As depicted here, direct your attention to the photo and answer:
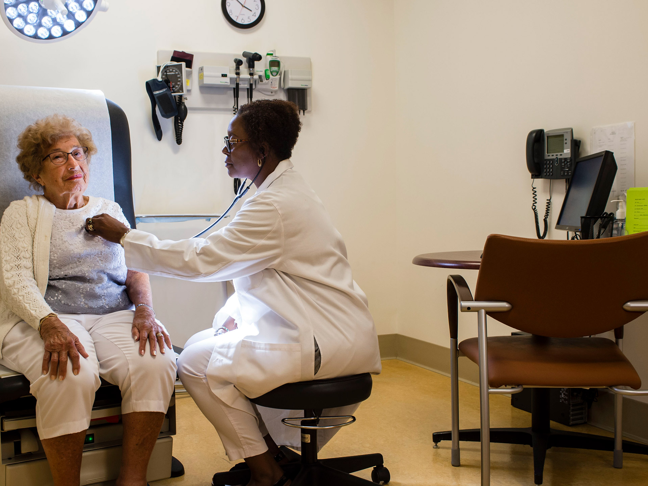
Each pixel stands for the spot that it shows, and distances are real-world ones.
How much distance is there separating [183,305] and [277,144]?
1.45 m

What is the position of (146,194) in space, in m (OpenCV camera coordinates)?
(-0.92, -0.25, 3.01)

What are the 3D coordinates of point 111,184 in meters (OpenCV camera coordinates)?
(-0.76, -0.21, 2.07)

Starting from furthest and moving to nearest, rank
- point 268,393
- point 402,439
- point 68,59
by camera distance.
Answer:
point 68,59, point 402,439, point 268,393

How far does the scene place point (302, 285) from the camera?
1613 millimetres

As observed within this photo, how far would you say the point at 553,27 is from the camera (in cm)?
263

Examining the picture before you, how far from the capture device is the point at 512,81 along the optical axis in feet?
9.34

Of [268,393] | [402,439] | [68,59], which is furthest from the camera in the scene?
[68,59]

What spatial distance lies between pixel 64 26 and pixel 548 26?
2.01 meters

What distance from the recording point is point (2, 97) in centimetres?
194

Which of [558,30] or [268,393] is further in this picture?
[558,30]

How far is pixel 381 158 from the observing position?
3.57m

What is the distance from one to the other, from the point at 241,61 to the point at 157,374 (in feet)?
6.51

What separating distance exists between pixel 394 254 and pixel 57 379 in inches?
95.7

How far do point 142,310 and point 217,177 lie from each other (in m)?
1.46

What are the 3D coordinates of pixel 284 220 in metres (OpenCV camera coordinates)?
(-0.11, -0.06, 1.59)

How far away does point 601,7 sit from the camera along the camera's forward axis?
240 cm

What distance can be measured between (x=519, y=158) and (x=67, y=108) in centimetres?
197

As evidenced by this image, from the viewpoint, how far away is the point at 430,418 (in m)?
2.58

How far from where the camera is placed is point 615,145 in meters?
2.37

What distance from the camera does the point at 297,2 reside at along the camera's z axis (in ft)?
10.9

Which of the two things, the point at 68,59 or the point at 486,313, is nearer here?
the point at 486,313

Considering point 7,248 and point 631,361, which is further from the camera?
point 631,361
